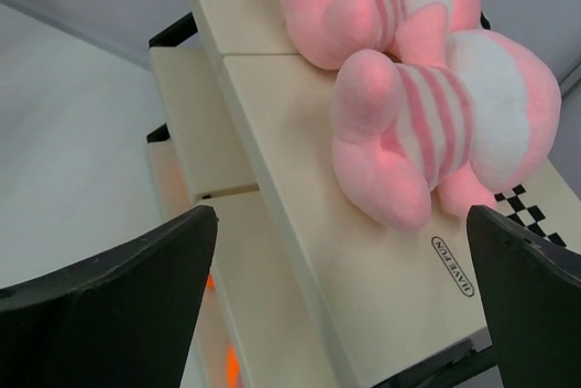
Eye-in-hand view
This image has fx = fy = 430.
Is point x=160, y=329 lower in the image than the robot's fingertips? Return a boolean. True
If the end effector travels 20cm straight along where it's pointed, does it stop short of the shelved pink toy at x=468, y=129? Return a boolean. False
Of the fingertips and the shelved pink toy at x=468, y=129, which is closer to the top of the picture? The shelved pink toy at x=468, y=129
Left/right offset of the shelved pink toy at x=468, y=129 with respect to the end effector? 7.2cm to the right
